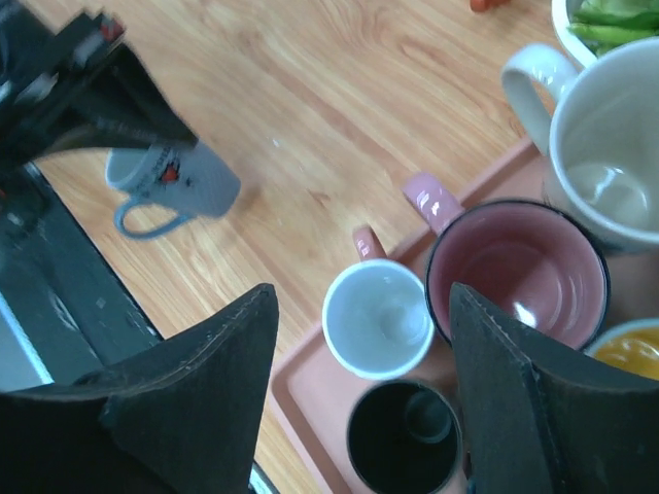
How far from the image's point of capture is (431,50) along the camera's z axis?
39.1 cm

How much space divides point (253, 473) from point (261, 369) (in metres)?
0.30

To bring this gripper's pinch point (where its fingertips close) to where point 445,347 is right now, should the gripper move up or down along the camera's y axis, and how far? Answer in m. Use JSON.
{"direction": "down", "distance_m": 0.059}

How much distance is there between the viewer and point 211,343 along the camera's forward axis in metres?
0.10

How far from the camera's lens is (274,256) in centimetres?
41.1

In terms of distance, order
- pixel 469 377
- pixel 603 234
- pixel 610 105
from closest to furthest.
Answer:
1. pixel 469 377
2. pixel 603 234
3. pixel 610 105

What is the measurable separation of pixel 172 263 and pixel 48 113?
0.23 m

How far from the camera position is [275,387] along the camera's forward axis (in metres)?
0.35

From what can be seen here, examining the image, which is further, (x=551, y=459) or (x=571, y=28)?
(x=571, y=28)

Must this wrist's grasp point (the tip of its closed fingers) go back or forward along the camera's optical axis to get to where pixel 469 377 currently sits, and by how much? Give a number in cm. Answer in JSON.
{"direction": "back", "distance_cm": 4.1}

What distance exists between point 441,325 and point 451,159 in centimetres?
19.6

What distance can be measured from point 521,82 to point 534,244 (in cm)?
9.6

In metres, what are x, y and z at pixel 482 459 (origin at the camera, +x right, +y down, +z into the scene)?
(0.034, 0.048, 0.096)

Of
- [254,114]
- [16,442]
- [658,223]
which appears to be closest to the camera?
[16,442]

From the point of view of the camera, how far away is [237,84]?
46.1 centimetres

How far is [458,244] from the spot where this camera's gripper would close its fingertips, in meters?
0.10

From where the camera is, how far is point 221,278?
1.400ft

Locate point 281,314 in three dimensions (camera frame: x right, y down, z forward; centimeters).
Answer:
(-4.1, 6.0, 39.8)

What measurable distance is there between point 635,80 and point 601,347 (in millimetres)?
130

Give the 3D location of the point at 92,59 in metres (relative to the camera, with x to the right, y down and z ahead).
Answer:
(-0.135, -0.108, 0.262)

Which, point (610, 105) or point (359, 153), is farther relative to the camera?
point (359, 153)

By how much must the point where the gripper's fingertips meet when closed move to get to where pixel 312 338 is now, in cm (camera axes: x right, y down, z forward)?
(-1.8, 5.4, 19.8)

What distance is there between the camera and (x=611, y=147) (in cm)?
26.8

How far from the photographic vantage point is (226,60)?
472 millimetres

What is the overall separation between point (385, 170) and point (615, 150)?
178mm

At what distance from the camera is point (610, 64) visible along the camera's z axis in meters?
0.19

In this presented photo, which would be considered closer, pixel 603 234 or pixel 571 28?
pixel 603 234
